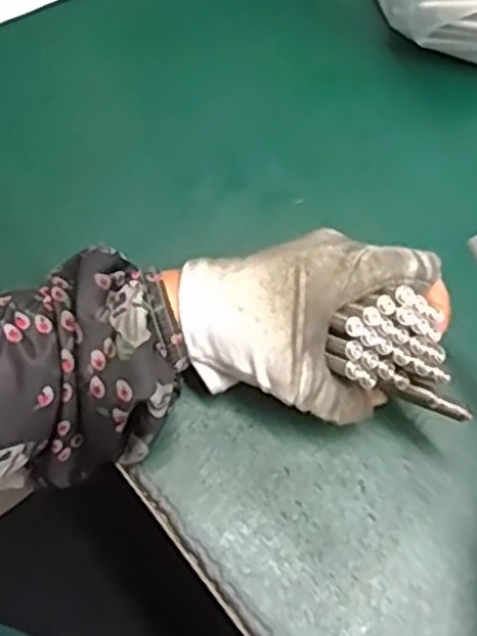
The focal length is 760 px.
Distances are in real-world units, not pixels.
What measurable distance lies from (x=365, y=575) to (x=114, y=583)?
268 millimetres

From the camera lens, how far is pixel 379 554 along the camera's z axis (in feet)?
1.14

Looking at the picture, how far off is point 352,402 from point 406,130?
186 mm

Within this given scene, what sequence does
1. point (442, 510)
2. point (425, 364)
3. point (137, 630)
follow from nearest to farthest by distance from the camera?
1. point (425, 364)
2. point (442, 510)
3. point (137, 630)

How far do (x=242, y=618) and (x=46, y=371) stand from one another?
0.13m

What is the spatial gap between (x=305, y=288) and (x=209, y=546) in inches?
4.69

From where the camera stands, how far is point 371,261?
12.62 inches

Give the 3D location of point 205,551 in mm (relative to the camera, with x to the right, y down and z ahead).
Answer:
(-15, 98, 348)

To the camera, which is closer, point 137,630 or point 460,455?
point 460,455

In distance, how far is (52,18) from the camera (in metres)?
0.46

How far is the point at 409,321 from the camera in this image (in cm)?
31.4

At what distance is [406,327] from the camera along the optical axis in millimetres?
315

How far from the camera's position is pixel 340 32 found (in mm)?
461

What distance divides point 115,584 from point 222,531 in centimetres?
24.2

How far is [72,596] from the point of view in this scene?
55.8 centimetres

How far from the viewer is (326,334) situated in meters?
0.32

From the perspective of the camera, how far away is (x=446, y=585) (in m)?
0.34

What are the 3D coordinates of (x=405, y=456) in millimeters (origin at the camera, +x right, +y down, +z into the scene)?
(76, 61, 364)

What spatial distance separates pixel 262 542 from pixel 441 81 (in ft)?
0.94

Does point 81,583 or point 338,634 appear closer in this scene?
point 338,634

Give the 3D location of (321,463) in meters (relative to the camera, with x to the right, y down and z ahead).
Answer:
(0.037, 0.064, 0.362)

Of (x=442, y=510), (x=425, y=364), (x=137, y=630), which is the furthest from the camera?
(x=137, y=630)

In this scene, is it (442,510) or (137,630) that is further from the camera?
(137,630)
